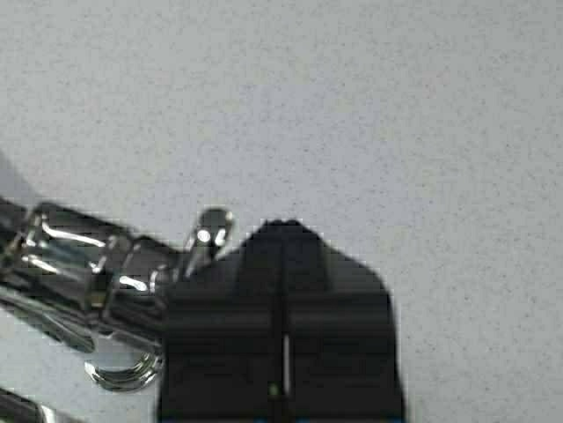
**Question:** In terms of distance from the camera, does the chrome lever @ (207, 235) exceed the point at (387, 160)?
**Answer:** no

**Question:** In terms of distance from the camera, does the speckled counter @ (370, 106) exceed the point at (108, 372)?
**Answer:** yes

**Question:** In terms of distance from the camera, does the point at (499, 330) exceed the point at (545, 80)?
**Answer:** no

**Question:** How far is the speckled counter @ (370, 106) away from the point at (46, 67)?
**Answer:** 28.6 cm

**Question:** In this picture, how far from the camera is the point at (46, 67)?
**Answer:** 49.5 cm

